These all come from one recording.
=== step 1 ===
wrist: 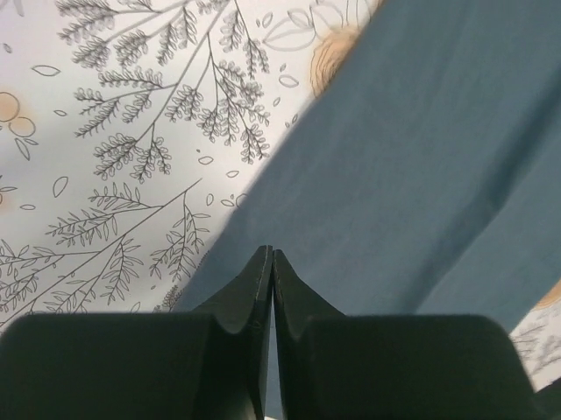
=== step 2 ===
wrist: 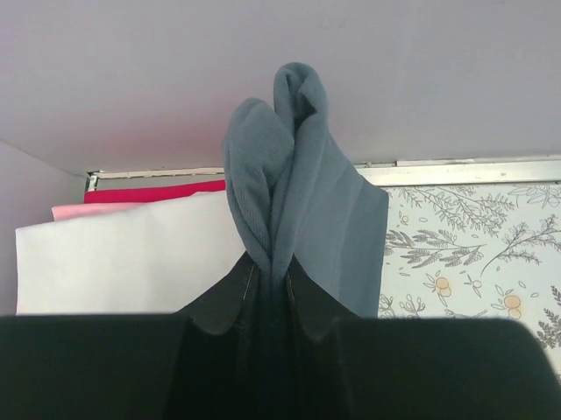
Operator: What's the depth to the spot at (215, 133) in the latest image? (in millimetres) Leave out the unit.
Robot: 323
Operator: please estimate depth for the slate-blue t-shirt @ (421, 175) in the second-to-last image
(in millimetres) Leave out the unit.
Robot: 204
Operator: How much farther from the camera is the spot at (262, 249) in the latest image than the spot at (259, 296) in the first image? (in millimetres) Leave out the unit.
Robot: 25
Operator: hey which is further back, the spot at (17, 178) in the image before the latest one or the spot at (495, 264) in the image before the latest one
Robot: spot at (495, 264) in the image before the latest one
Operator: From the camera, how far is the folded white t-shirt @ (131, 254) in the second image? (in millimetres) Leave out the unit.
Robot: 301
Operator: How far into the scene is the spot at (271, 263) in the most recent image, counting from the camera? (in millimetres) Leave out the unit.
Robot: 116
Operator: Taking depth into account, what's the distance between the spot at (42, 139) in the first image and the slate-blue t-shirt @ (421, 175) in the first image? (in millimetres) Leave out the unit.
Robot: 199
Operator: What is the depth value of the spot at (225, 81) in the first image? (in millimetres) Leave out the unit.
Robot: 162
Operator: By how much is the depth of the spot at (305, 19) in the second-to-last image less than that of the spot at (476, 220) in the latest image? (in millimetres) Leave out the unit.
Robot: 159
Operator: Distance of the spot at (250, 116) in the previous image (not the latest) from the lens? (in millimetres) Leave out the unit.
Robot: 170
